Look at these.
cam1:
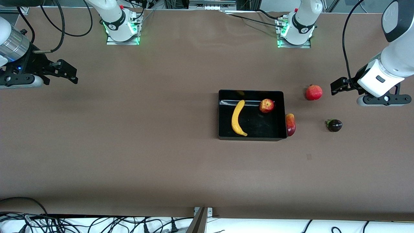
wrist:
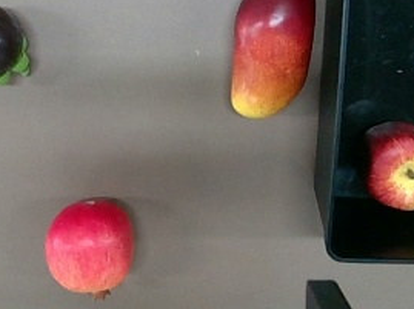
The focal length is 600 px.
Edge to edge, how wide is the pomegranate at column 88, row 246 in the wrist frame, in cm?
about 7.5cm
